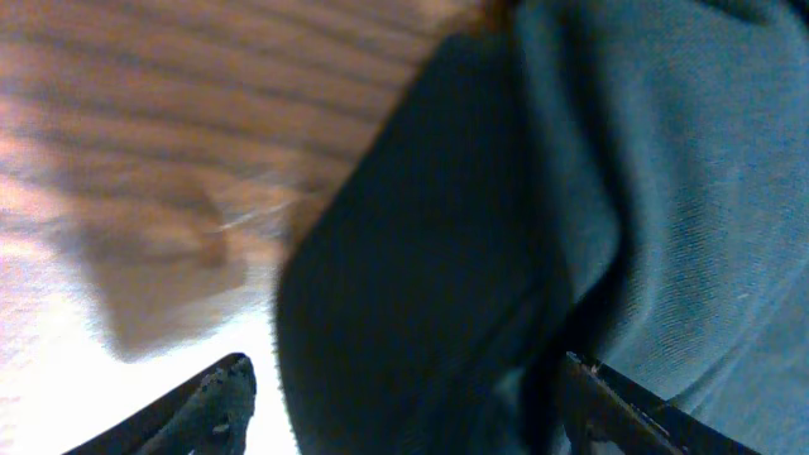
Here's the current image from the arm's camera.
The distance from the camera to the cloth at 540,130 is 5.0 inches.
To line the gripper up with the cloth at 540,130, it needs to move 1.7 inches to the right.
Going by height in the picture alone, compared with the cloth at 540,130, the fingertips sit lower.
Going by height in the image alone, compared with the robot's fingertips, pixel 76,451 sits lower.
